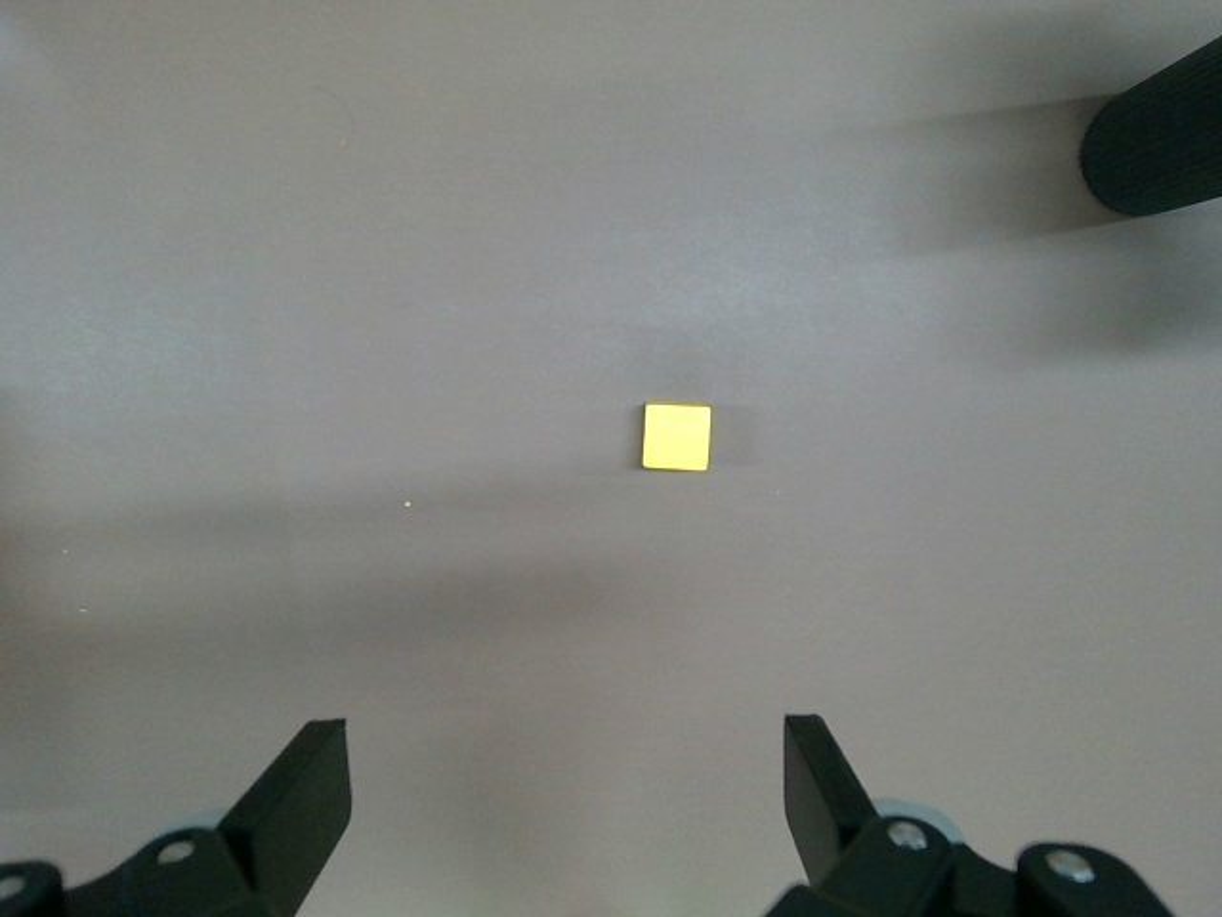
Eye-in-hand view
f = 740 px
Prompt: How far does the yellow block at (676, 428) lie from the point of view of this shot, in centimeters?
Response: 56.5

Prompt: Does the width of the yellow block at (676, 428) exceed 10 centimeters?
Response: No.

